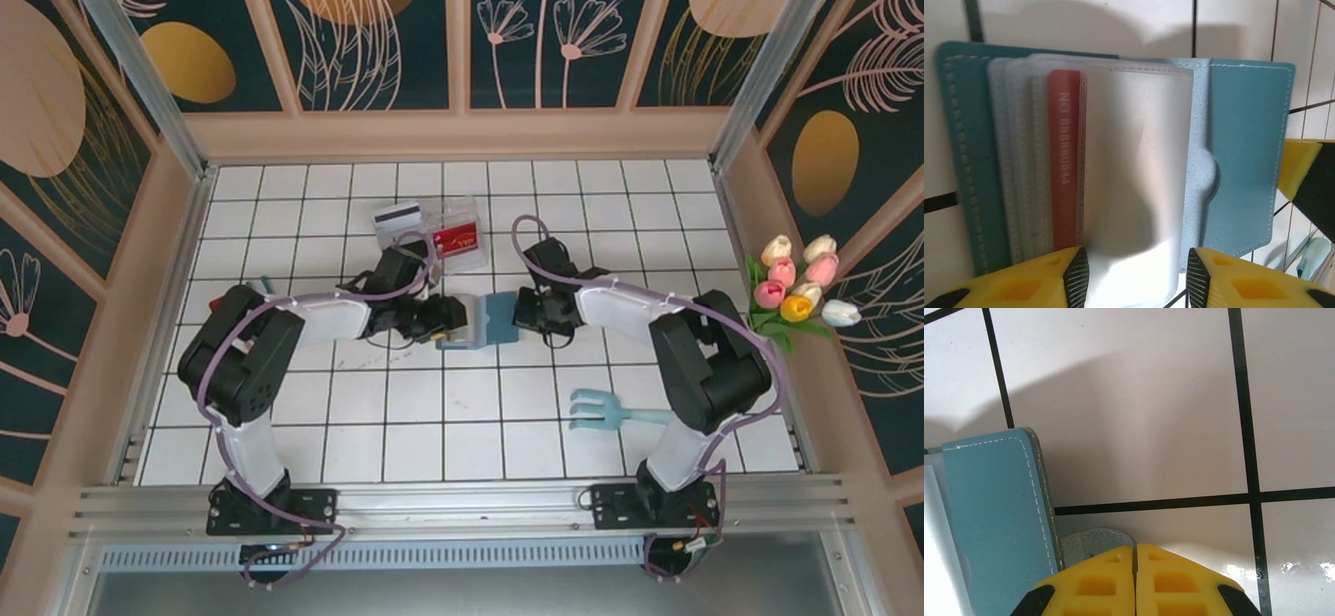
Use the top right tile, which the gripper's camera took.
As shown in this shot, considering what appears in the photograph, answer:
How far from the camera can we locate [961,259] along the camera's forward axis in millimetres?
80

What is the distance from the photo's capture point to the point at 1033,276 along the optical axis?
0.229ft

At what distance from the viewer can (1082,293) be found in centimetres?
8.9

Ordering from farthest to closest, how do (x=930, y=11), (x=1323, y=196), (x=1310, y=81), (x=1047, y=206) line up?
(x=1310, y=81)
(x=1323, y=196)
(x=1047, y=206)
(x=930, y=11)

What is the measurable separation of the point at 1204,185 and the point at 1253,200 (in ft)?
0.125

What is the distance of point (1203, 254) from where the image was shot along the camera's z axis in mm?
81

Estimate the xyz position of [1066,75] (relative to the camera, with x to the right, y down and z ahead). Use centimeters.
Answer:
(-1.8, -2.3, 7.9)

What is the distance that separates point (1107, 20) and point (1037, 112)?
0.046m

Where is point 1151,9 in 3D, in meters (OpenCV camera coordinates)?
(0.009, -0.060, 0.114)

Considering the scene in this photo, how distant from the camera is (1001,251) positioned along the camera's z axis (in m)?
0.087

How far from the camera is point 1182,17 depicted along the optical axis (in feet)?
0.421

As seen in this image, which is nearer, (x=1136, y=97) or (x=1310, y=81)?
(x=1136, y=97)

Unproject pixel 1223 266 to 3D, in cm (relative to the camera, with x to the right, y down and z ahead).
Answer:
(2.6, 3.1, 7.5)

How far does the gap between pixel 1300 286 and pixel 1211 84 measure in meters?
0.077

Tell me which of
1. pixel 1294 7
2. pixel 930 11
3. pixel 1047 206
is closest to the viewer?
pixel 930 11

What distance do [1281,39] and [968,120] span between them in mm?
222

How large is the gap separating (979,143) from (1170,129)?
57mm

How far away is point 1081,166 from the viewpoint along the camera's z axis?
87 millimetres

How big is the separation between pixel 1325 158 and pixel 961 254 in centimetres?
16.4

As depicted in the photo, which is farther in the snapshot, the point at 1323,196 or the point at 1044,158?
the point at 1323,196

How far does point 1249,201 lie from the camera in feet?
0.462

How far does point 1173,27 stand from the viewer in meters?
0.125
